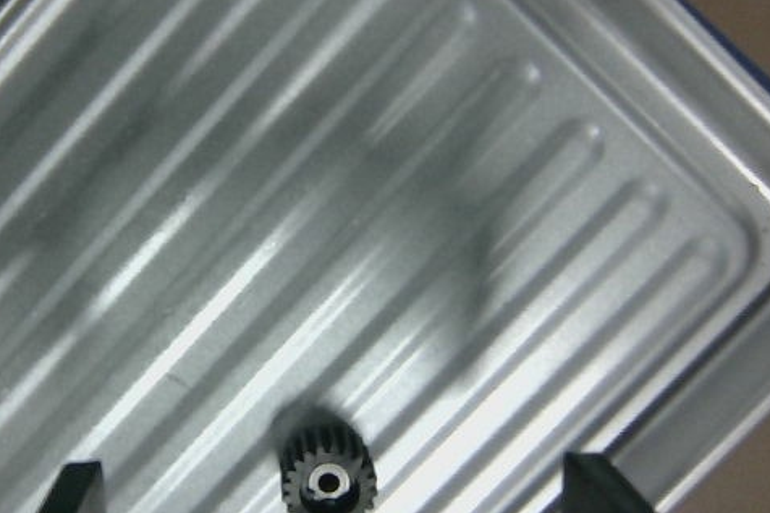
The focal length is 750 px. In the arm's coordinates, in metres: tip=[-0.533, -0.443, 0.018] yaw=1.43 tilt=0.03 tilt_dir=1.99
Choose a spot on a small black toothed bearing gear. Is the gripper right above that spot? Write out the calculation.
Small black toothed bearing gear: pixel (329, 483)
Spot straight below the gripper: (328, 471)
Gap right in the picture ≈ 0.000 m
Gap up in the picture ≈ -0.004 m
Picture right, in the arm's axes = (cos(yaw), sin(yaw)) = (cos(1.43), sin(1.43)) = (0.140, 0.990)
Picture up, in the arm's axes = (-sin(yaw), cos(yaw)) = (-0.990, 0.140)
Move = gap right × picture right + gap up × picture up = 0.000 × (0.140, 0.990) + (-0.004) × (-0.990, 0.140) = (0.004, -0.001) m
Target = tip + move = (-0.533, -0.443) + (0.004, -0.001) = (-0.529, -0.444) m
Distance to move = √(0.004² + (-0.001)²) = 0.004 m
Lined up (within 0.02 m)? 0.004 < 0.02, so yes
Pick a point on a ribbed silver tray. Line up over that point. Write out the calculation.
Ribbed silver tray: pixel (235, 118)
Spot straight below the gripper: (328, 471)
Gap right in the picture ≈ -0.019 m
Gap up in the picture ≈ 0.077 m
Picture right, in the arm's axes = (cos(yaw), sin(yaw)) = (cos(1.43), sin(1.43)) = (0.140, 0.990)
Picture up, in the arm's axes = (-sin(yaw), cos(yaw)) = (-0.990, 0.140)
Move = gap right × picture right + gap up × picture up = -0.019 × (0.140, 0.990) + 0.077 × (-0.990, 0.140) = (-0.079, -0.008) m
Target = tip + move = (-0.533, -0.443) + (-0.079, -0.008) = (-0.612, -0.451) m
Distance to move = √((-0.079)² + (-0.008)²) = 0.079 m
Lined up to begin with (within 0.02 m)? 0.079 ≥ 0.02, so no
